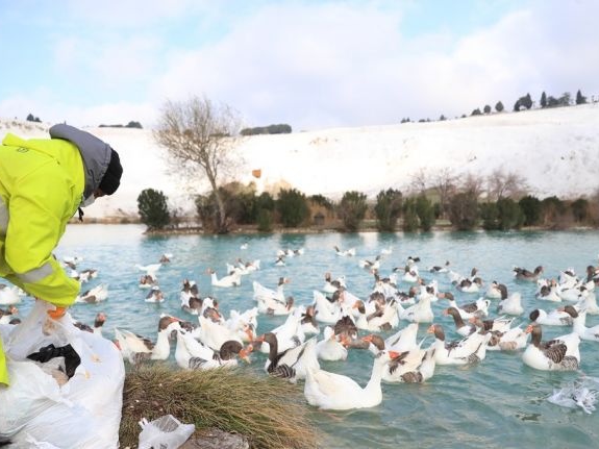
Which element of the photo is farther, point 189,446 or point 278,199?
point 278,199

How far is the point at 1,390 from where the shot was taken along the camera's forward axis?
2.57 meters

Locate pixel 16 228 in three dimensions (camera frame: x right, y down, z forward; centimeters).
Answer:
(-137, 2, 236)

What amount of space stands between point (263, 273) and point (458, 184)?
37.9 metres

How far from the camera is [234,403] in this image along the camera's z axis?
148 inches

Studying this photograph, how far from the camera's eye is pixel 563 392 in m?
5.91

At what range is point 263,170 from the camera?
58936 mm

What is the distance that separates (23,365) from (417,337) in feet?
24.0

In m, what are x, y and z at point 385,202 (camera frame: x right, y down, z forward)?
(4.97, -1.26, 28.60)

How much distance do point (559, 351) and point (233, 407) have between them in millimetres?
5346

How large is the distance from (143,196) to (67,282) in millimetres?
27960

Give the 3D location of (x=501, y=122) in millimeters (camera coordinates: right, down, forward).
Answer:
(30660, -15504, 75844)

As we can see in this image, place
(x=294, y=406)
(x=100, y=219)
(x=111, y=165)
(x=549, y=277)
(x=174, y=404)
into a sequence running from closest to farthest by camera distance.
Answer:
(x=111, y=165) → (x=174, y=404) → (x=294, y=406) → (x=549, y=277) → (x=100, y=219)

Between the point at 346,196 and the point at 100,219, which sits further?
the point at 100,219

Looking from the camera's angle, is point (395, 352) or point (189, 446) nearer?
point (189, 446)

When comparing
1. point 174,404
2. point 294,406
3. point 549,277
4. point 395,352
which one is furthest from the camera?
point 549,277

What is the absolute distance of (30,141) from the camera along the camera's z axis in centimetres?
260

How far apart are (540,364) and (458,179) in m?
45.3

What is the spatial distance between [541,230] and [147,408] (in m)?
29.1

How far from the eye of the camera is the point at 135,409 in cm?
349

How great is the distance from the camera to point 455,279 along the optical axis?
43.7 feet

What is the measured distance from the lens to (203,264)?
1785cm

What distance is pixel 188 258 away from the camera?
1927 cm
